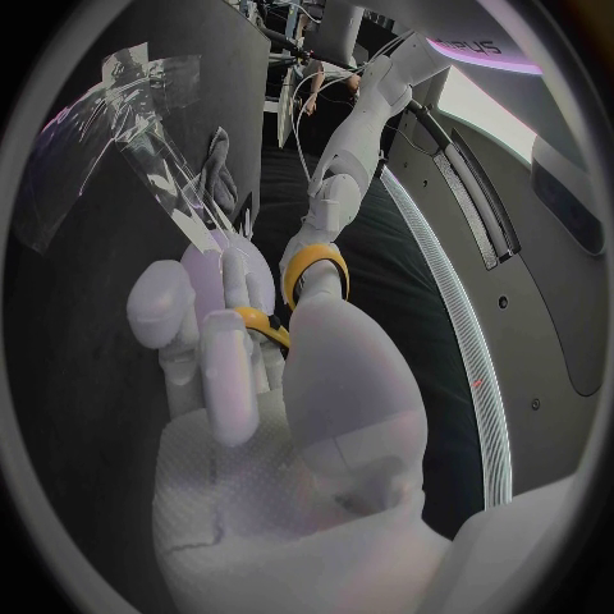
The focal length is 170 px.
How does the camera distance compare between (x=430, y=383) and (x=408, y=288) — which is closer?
(x=430, y=383)

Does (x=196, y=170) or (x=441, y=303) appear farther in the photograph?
(x=441, y=303)

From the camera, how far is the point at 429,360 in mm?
968

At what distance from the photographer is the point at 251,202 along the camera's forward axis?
1.960 ft

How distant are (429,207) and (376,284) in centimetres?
114.9

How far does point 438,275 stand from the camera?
1.340 metres

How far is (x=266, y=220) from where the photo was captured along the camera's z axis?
1273mm

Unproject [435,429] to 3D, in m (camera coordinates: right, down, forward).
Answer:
(0.794, 0.587, 0.744)

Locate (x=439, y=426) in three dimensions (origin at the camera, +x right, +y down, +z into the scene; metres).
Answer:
(0.833, 0.587, 0.752)

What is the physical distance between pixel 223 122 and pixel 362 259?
1.211 metres

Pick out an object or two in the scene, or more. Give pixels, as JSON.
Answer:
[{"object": "packet", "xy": [122, 122]}]

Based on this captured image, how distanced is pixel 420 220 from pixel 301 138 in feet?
6.375

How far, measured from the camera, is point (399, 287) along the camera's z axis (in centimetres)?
123.3

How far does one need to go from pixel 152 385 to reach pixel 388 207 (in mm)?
2404

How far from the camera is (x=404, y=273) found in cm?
133.4

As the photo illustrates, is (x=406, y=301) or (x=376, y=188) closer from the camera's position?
(x=406, y=301)

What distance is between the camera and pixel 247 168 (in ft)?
1.565

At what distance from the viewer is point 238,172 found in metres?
0.411
